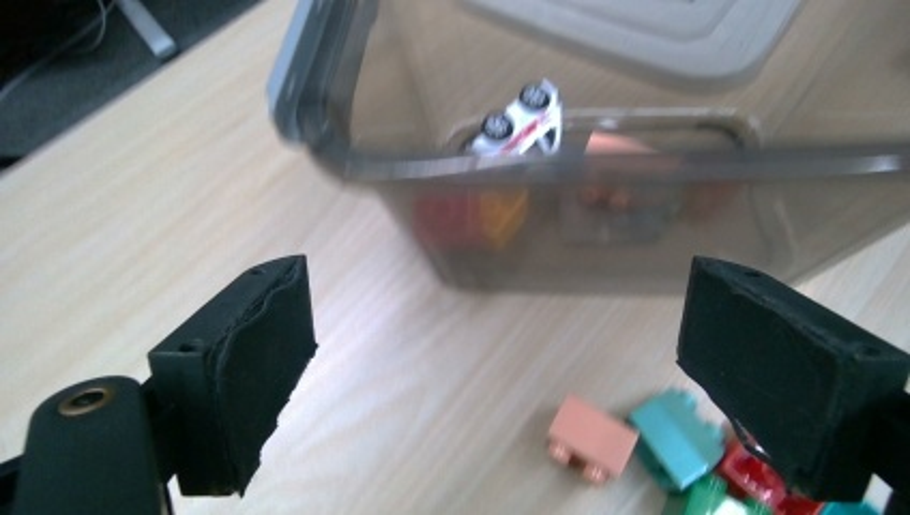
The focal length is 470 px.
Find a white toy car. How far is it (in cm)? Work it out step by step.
Location: (522, 127)
Endpoints: (484, 120), (561, 116)
Apparent size = √((561 - 484)² + (120 - 116)²) = 77 px
Physical size ≈ 4.3 cm
Depth = focal length · physical size / apparent size = 470 · 4.3 / 77 = 26.2 cm
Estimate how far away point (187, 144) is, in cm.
34.6
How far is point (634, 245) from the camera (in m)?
0.186
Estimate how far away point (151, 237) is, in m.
0.310
